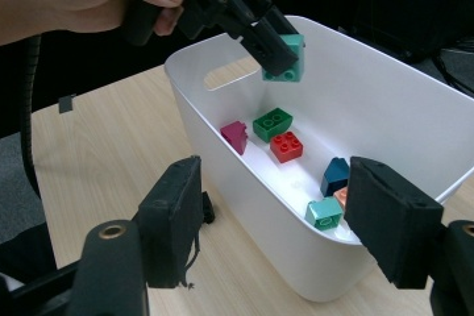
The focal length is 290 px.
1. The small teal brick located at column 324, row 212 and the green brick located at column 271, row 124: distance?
15.1 centimetres
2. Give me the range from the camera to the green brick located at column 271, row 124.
39.1 centimetres
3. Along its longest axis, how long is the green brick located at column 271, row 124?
5.4 centimetres
